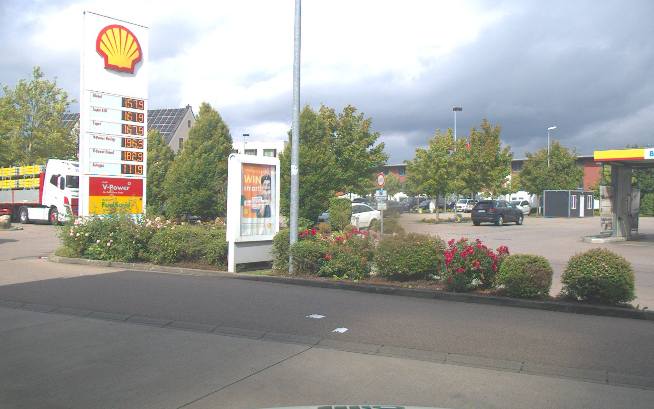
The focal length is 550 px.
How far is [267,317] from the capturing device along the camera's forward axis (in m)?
7.85

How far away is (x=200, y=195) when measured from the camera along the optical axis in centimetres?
3194

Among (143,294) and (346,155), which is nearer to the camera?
(143,294)

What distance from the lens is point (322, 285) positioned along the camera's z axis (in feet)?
34.7

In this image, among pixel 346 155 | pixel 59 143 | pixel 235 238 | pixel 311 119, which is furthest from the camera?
pixel 59 143

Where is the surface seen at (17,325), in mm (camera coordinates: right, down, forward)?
(-4120, 1553, 7205)

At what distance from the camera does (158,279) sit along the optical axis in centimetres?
1150

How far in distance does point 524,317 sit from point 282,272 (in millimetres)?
6261

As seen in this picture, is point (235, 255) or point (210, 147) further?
point (210, 147)

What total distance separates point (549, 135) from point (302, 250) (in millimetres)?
47883

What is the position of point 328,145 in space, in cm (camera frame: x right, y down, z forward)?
(-20, -293, 3027)

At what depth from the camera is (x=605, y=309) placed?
8.00 m

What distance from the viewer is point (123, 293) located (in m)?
9.80

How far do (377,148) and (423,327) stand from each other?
25.9 meters

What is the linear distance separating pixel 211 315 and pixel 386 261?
3848mm

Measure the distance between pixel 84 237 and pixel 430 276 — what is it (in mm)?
9599

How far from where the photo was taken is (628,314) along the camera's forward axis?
782cm

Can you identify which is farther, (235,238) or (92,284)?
(235,238)

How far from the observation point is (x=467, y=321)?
7415 mm

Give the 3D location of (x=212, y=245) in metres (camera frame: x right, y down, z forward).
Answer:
(-2.99, 1.05, 13.67)

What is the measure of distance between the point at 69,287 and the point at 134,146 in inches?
315

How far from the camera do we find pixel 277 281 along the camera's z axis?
11.1 m

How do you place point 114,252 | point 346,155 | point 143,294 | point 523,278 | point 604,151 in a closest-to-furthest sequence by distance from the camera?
point 523,278
point 143,294
point 114,252
point 604,151
point 346,155
